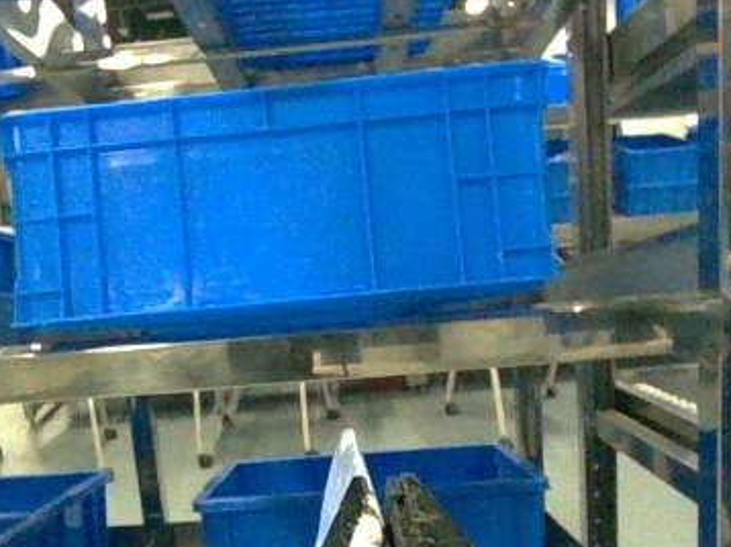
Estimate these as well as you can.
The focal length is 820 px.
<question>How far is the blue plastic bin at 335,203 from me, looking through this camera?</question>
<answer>61.1 cm</answer>
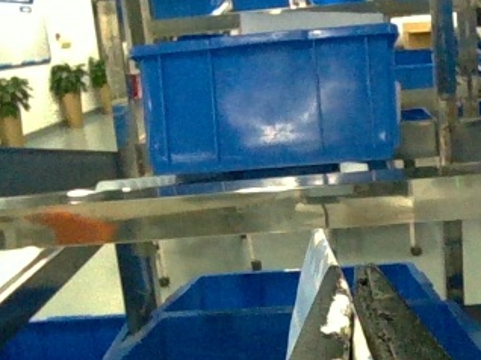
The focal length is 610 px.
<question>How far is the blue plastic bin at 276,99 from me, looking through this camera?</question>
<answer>79.7 cm</answer>
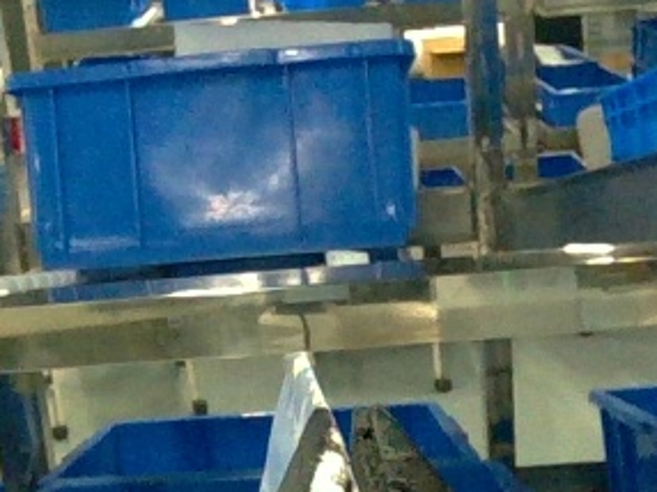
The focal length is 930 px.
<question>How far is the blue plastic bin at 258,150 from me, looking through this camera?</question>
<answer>79.5 cm</answer>
